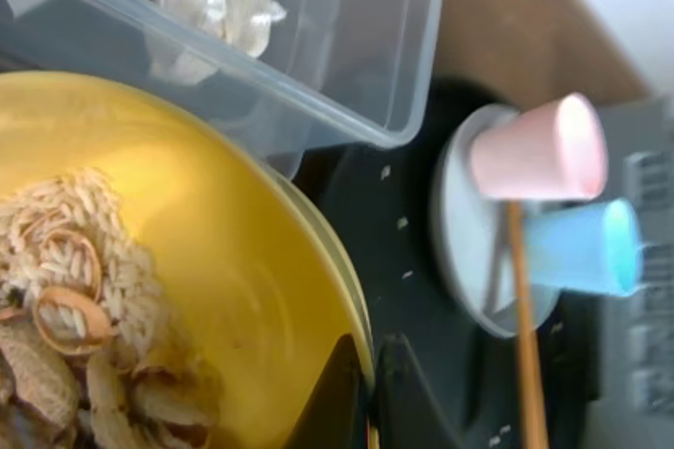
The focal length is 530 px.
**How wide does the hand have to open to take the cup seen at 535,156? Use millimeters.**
~64 millimeters

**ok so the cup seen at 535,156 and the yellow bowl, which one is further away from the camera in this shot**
the cup

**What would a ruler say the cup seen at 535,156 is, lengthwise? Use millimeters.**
~102 millimeters

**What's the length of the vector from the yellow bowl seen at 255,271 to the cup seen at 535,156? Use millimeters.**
~290 millimeters

